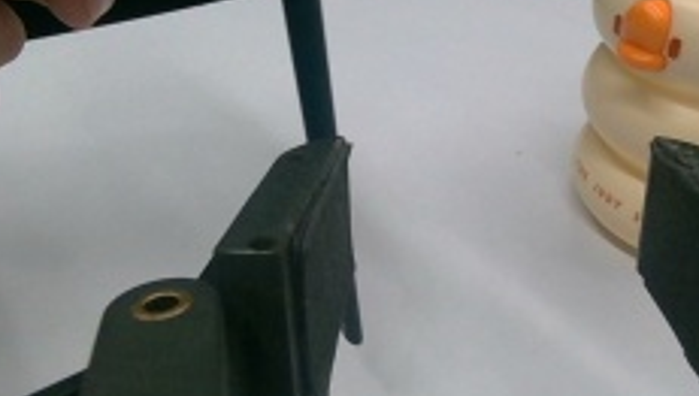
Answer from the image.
Quick one: depth of point (506, 273)? A rough figure will do. -> 0.23 m
Which one is less deep in the scene, point (649, 55) or point (630, 213)? -> point (649, 55)
Tell me the distance from the viewpoint to the brush handle at (307, 40). A rough figure will do. -> 0.14 m
By what amount is point (146, 40) deeper than point (697, 194)? A rough figure will do. -> 0.34 m
Could you work out the distance between point (146, 40) and the brush handle at (307, 40)? A rough figure will do. -> 0.31 m
